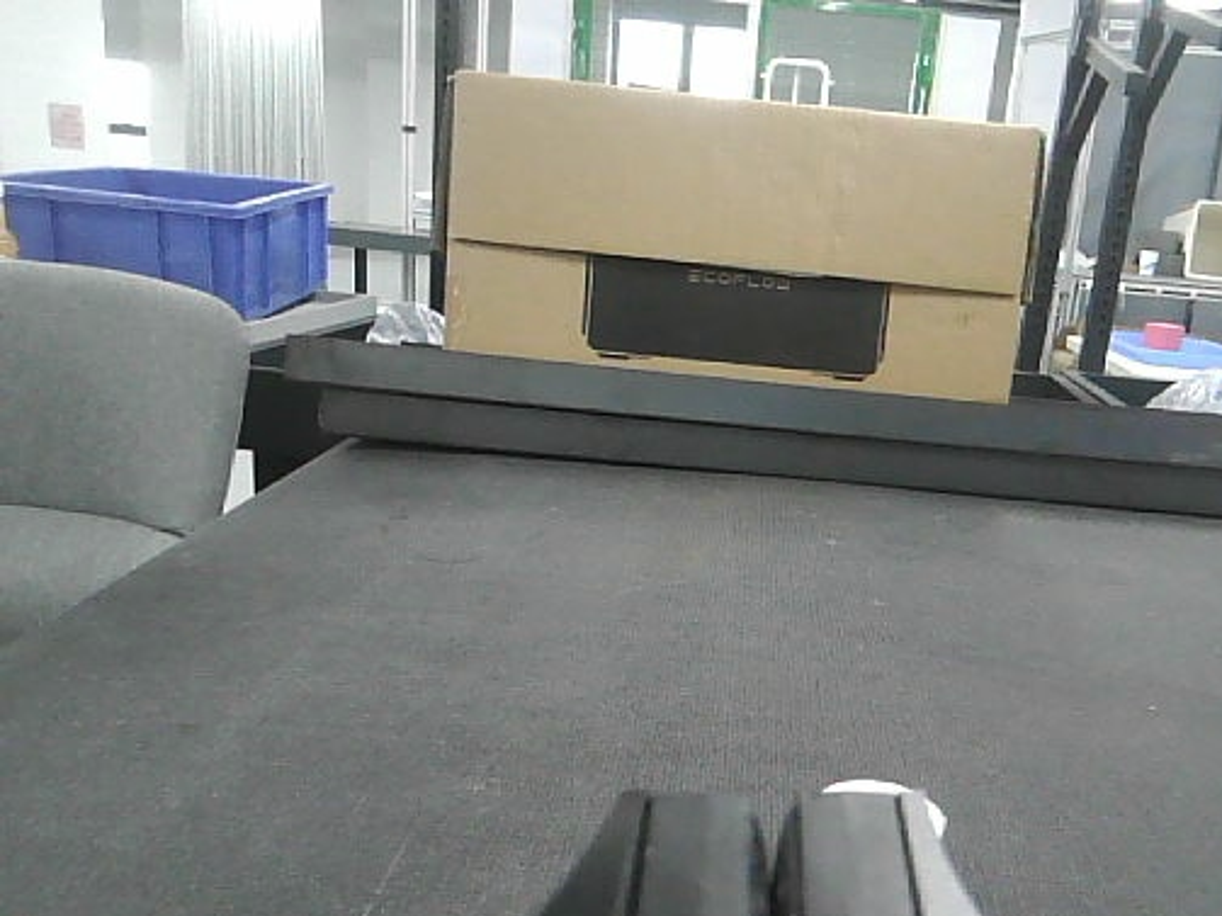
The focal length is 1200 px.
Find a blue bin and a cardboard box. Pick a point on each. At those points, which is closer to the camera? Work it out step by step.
Blue bin: pixel (171, 229), depth: about 146.6 cm
Cardboard box: pixel (742, 229), depth: about 93.5 cm
Comparison: 93.5 < 146.6
Answer: cardboard box
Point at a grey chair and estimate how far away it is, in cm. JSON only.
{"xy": [95, 411], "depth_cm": 116.8}
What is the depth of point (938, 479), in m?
0.968
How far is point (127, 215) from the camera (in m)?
1.462
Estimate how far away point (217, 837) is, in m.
0.421
